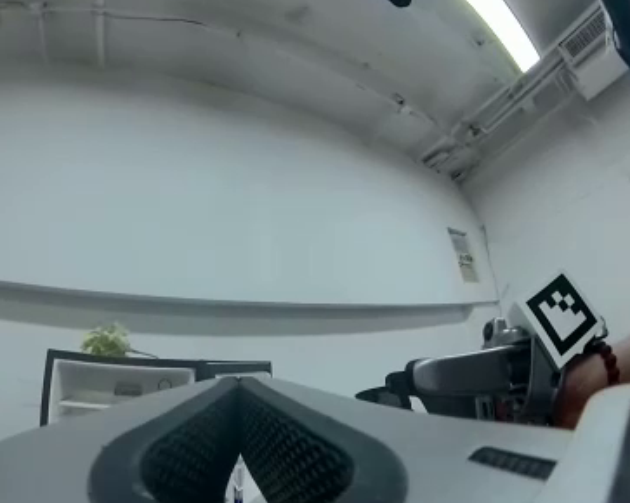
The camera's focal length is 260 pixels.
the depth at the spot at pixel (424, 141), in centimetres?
~260.9 cm.
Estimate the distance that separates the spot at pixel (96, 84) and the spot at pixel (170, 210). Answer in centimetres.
~112.3 cm.
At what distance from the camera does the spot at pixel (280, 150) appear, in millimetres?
~1669 mm.
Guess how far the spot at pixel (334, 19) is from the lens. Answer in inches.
~61.2 in.
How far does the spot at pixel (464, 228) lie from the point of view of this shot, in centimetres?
~272.0 cm.
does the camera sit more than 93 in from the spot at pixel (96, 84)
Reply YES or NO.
NO.
